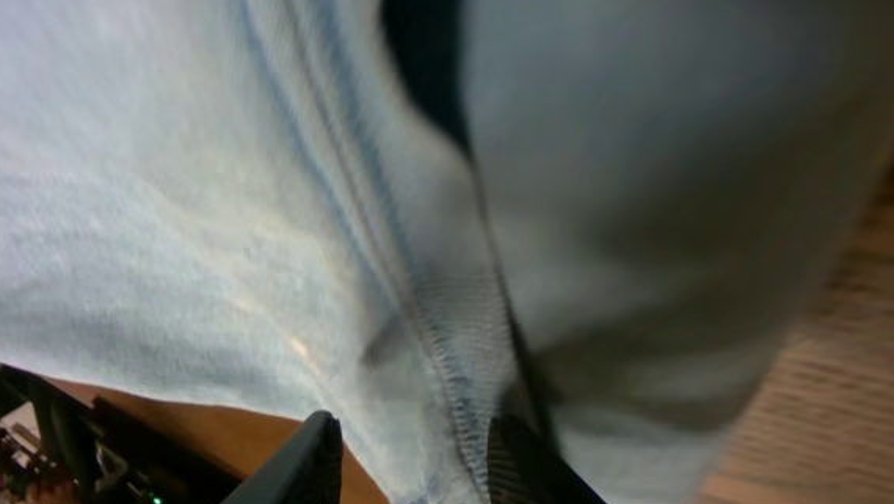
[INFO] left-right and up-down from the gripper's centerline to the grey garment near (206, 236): Left 41 mm; up 33 mm
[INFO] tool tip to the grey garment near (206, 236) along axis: 20 mm
